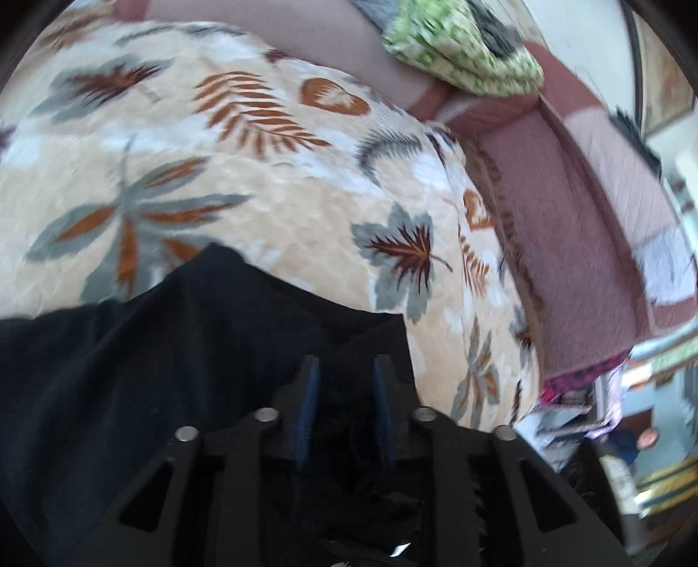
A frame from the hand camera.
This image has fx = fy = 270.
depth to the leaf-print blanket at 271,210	19.6 cm
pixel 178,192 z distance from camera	15.0 cm
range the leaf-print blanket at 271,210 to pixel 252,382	13.2 cm
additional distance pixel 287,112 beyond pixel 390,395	15.5 cm
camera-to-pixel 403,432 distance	7.1 cm
